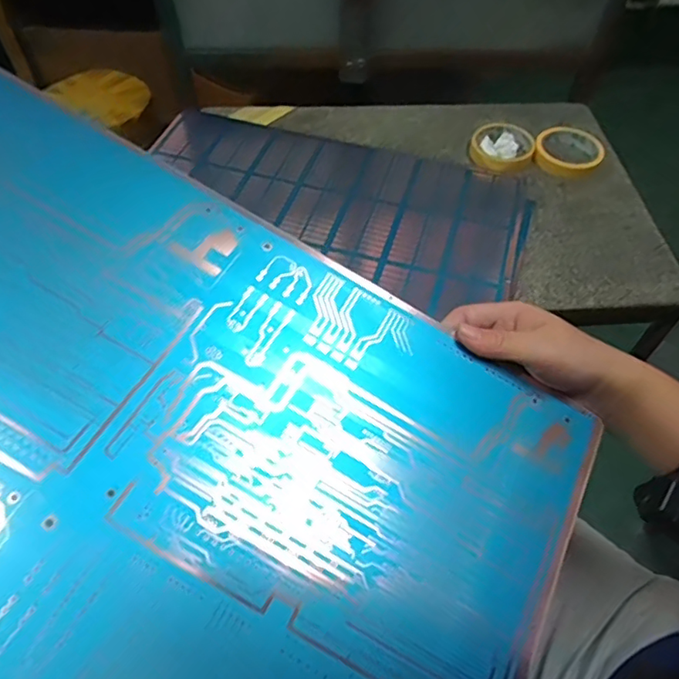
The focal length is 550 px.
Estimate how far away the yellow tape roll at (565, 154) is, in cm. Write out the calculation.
Endpoints: (534, 152), (606, 152)
Real size ≈ 10.6 cm
Size in pixels = 606 - 534 = 72 px
Depth = focal length × real size / size in pixels = 550 × 10.6 / 72 = 81.0 cm
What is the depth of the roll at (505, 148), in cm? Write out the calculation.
Endpoints: (468, 148), (535, 148)
Real size ≈ 9.8 cm
Size in pixels = 535 - 468 = 67 px
Depth = focal length × real size / size in pixels = 550 × 9.8 / 67 = 80.4 cm
